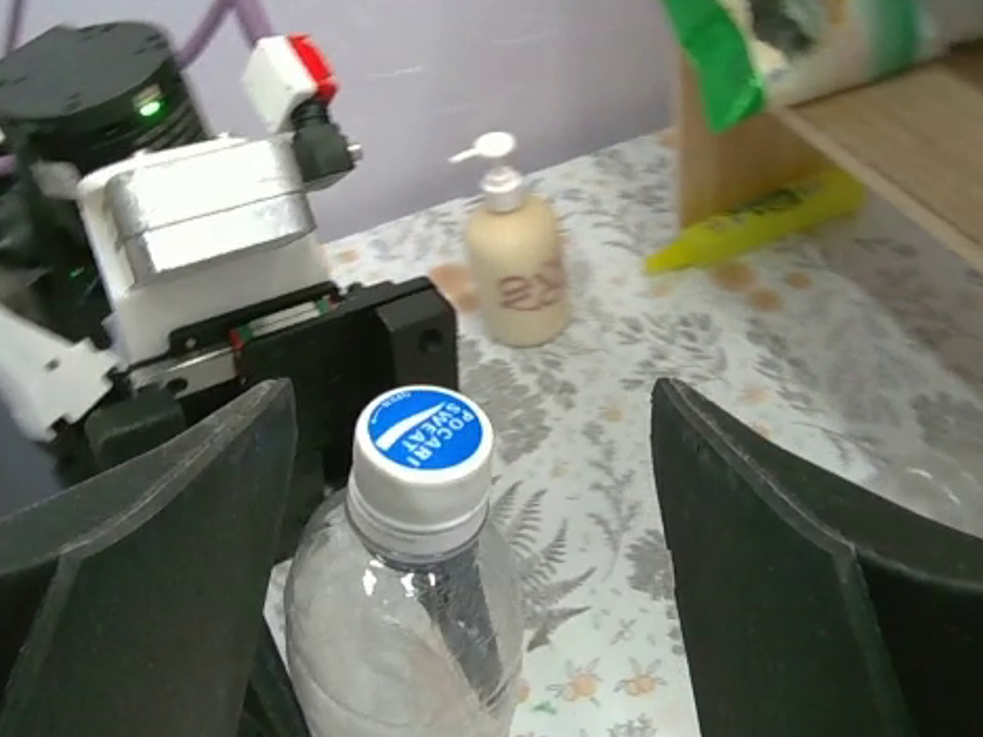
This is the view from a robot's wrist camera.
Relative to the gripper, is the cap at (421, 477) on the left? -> Yes
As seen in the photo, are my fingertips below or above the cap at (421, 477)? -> Above
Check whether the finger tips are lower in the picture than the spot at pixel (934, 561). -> No
